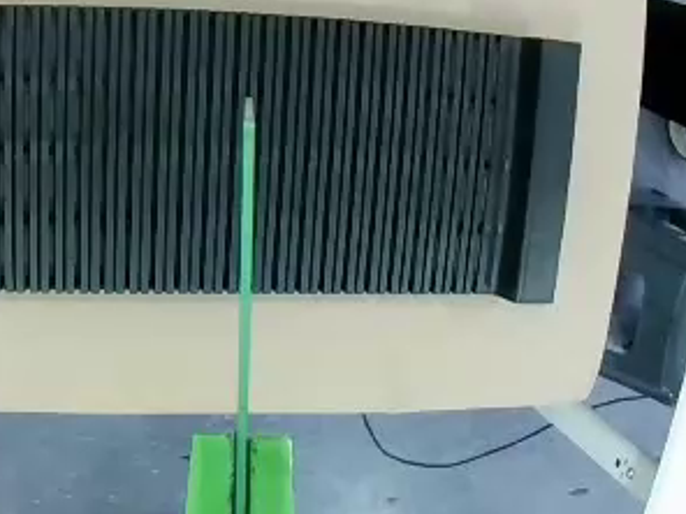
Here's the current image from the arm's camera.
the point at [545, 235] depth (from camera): 0.552 m
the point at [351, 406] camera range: 0.594 m
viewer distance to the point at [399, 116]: 0.531 m
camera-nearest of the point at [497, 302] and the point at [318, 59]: the point at [318, 59]
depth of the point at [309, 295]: 0.561 m
